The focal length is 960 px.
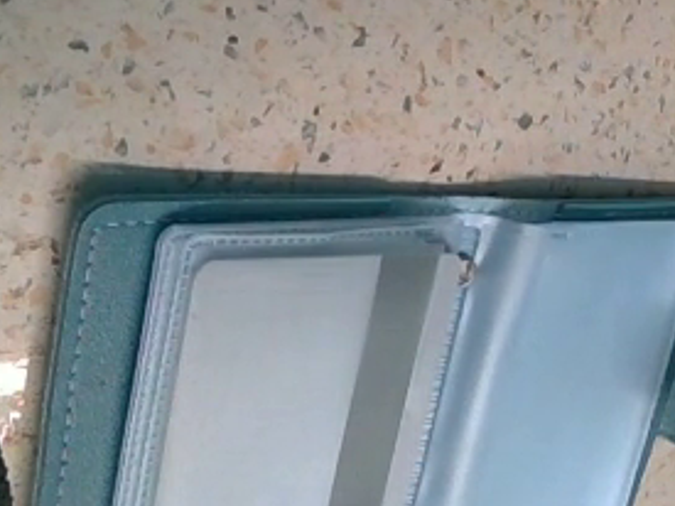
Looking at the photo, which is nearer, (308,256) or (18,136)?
(18,136)

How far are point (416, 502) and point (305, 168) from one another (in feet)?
0.252

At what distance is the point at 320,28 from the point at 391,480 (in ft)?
0.285

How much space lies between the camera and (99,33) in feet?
0.437

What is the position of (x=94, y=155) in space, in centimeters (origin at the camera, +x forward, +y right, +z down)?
(14.0, -3.6, -1.4)

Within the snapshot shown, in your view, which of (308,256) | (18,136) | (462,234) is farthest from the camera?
(462,234)

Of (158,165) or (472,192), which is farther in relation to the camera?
(472,192)

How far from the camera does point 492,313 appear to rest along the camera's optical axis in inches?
7.48

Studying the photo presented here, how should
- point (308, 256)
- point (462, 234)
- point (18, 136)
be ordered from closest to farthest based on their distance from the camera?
point (18, 136) < point (308, 256) < point (462, 234)

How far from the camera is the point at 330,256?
158mm

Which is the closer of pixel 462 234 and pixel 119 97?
pixel 119 97

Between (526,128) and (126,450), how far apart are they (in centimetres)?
9.7

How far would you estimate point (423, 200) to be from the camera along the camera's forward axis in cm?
17.8

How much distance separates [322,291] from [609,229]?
0.073m

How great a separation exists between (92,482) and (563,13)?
0.395 feet

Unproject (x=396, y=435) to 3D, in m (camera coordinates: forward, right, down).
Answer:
(0.183, 0.011, 0.033)

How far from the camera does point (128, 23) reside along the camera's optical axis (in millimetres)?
135

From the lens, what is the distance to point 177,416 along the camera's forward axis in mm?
154

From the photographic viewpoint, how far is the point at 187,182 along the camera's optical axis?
0.151 m

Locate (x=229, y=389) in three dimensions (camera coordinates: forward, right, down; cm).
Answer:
(15.7, -1.7, 2.1)

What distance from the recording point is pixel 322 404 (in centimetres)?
17.0

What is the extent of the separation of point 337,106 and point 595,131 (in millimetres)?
68

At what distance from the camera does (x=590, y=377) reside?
0.215 meters
